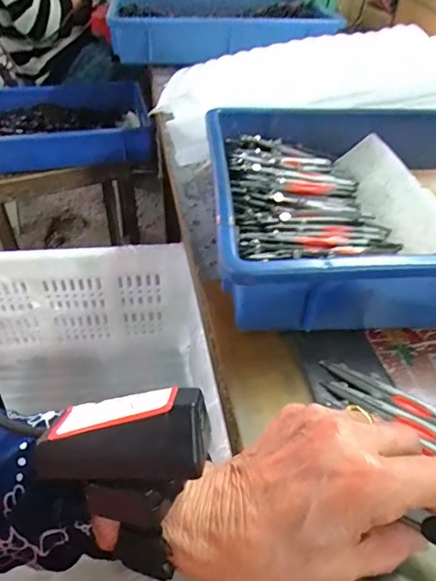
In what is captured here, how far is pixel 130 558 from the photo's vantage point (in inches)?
7.59

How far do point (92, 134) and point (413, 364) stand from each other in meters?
0.688

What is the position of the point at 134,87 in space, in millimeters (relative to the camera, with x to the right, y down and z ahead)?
(-182, -440, 968)

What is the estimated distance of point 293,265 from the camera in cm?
28.6

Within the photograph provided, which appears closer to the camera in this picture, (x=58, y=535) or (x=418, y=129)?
(x=58, y=535)

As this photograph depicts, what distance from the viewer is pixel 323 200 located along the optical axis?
40.2cm

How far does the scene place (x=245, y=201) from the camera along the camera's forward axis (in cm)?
38.7

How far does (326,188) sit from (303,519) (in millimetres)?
303

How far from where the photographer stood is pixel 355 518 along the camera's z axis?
17.3cm

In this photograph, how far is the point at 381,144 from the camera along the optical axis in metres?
0.480

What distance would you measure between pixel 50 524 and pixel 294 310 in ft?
0.666

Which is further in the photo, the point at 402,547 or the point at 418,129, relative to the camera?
the point at 418,129

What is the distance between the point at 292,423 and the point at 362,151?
380 mm

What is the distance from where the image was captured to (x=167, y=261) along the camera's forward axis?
2.052ft

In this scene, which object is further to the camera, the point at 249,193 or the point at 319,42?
the point at 319,42

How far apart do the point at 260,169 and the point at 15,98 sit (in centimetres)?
67.6

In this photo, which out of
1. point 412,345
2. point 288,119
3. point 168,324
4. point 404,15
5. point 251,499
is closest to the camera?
point 251,499

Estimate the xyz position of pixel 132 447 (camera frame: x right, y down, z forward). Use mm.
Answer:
(-34, 62, 173)

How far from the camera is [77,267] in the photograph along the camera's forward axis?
620 millimetres

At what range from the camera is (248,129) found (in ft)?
1.573

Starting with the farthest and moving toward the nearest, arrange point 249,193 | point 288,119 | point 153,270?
point 153,270, point 288,119, point 249,193

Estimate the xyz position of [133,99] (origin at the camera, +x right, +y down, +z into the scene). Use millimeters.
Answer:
(-187, -421, 985)

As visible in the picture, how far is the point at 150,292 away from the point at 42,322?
0.564 feet
